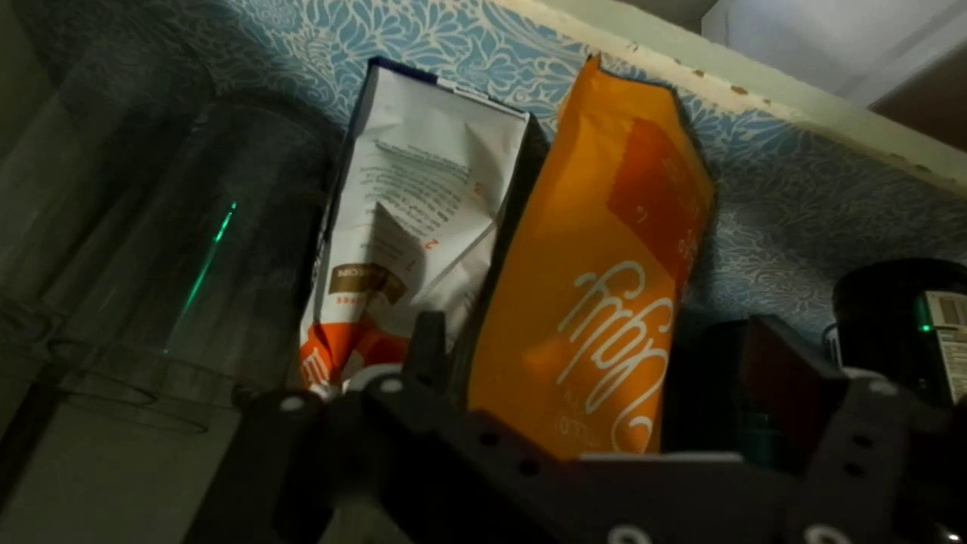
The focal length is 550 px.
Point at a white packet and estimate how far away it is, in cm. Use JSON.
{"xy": [423, 190], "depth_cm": 20.3}
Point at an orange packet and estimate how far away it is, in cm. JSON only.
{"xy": [604, 249], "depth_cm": 21.8}
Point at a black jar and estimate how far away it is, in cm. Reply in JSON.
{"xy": [881, 325], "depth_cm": 28.9}
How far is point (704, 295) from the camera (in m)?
0.360
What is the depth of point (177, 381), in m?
0.272
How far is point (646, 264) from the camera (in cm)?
22.4
